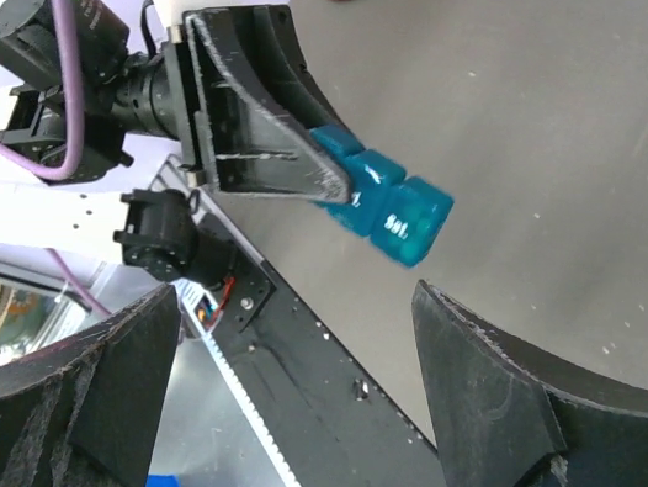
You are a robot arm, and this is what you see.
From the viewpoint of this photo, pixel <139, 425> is 0.11 metres away.
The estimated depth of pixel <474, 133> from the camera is 0.45 metres.
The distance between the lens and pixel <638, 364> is 0.31 metres.
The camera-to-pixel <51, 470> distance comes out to 0.07 metres.
